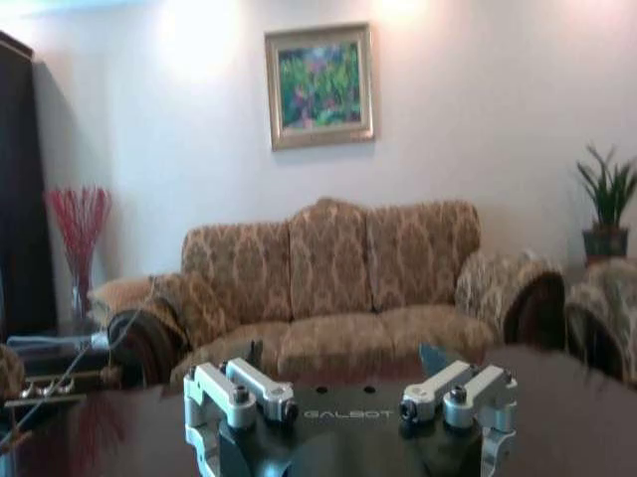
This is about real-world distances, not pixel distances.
The point at [397, 203] lies at a distance from the point at [94, 444] of about 2.05m.
Taking the point at [94, 444] as the reference, the point at [461, 121] is farther away by 1.55m.
The point at [87, 24] and the point at [528, 303] sit about 3.20m from each other.
The scene depth at the point at [397, 203] is 2.41m.
Relative to the camera, the point at [528, 303] sits at a depth of 1.49m.
The distance from the camera to the point at [141, 207] is 2.43m.
In camera coordinates, the point at [87, 24] has a depth of 2.38m.
Along the camera's viewing axis, the point at [314, 219] is 2.17m out.
